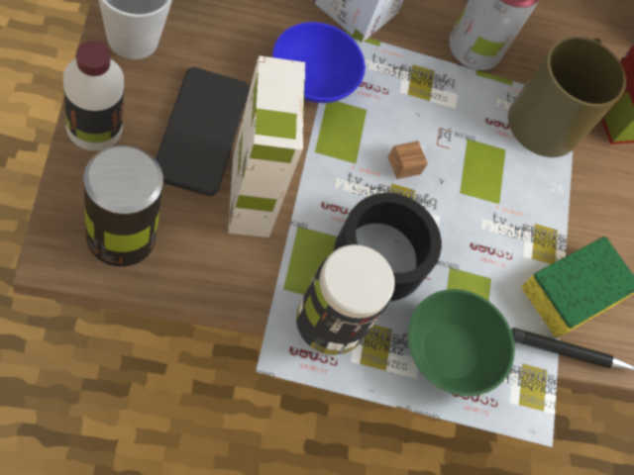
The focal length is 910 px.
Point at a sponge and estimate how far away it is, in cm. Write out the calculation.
Position in the image: (580, 286)
Opposite edges: (537, 310), (623, 261)
Apparent size = √((623 - 537)² + (310 - 261)²) = 99 px
Actual size ≈ 10.6 cm
Depth = focal length · actual size / apparent size = 910 · 10.6 / 99 = 97.4 cm
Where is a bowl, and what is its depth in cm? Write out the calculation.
Position in the image: (323, 59)
Opposite edges: (296, 25), (348, 95)
Apparent size = √((348 - 296)² + (95 - 25)²) = 87 px
Actual size ≈ 9.6 cm
Depth = focal length · actual size / apparent size = 910 · 9.6 / 87 = 100.4 cm
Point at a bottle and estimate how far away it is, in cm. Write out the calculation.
Position in the image: (93, 97)
Opposite edges: (64, 95), (123, 95)
Apparent size = 123 - 64 = 59 px
Actual size ≈ 5.3 cm
Depth = focal length · actual size / apparent size = 910 · 5.3 / 59 = 81.7 cm
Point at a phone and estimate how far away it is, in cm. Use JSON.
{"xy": [201, 131], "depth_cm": 93.6}
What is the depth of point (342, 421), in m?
1.681
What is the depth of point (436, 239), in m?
0.892
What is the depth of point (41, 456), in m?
1.544
